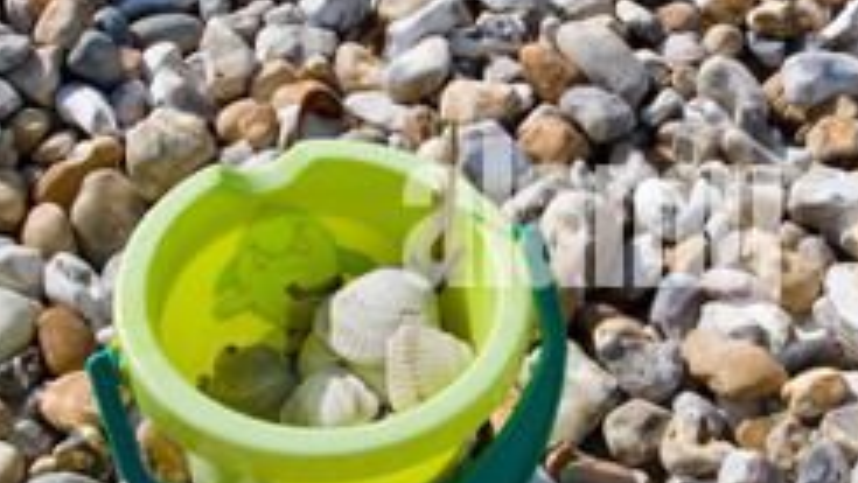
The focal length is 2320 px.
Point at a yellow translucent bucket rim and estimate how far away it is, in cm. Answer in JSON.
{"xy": [323, 442], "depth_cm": 89.5}
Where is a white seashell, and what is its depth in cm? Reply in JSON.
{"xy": [376, 313], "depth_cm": 98.5}
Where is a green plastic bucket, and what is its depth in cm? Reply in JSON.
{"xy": [327, 474], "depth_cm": 89.9}
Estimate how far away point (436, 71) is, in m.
1.19
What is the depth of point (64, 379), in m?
1.06
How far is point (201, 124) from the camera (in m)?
1.16
